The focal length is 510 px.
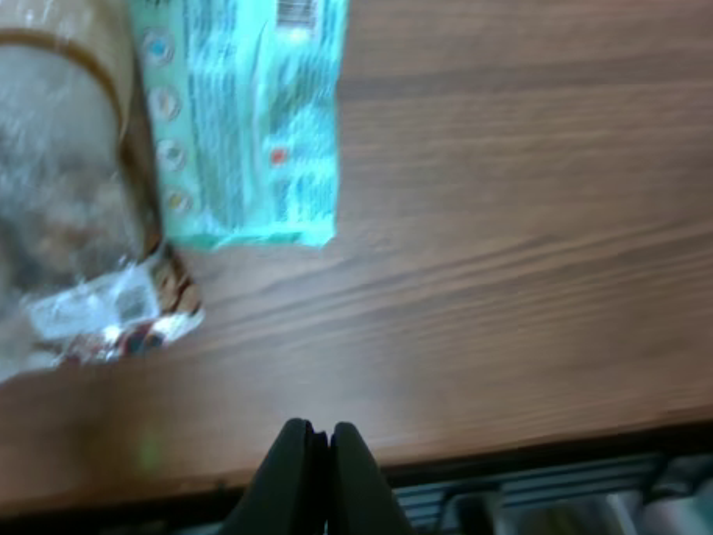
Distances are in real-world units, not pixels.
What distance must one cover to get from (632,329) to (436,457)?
0.170m

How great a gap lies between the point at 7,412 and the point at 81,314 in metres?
0.143

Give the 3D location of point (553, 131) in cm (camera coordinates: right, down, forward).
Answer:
(9.1, -6.3, 24.1)

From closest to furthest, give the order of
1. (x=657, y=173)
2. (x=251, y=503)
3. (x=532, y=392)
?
1. (x=251, y=503)
2. (x=657, y=173)
3. (x=532, y=392)

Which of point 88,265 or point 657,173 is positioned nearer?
point 88,265

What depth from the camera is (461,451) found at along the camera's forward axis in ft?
1.309

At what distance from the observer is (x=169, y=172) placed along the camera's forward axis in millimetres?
189

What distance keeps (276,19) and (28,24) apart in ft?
0.267

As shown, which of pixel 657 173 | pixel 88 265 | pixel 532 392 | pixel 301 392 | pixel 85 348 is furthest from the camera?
pixel 532 392

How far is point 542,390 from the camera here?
1.207ft

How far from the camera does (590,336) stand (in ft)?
1.110

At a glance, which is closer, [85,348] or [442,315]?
[85,348]

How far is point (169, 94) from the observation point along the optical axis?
0.567 ft

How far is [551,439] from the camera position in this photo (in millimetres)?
410

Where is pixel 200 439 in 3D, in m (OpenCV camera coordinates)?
(-0.106, 0.116, 0.336)

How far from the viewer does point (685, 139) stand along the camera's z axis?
0.258 metres

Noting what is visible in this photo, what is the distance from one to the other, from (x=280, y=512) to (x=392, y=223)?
0.670ft

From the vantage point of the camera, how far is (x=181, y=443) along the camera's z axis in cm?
33.7

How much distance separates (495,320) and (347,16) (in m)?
0.197

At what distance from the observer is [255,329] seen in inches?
11.20

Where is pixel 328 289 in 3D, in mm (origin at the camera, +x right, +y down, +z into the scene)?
(-16, 12, 275)

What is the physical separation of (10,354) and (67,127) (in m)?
0.109
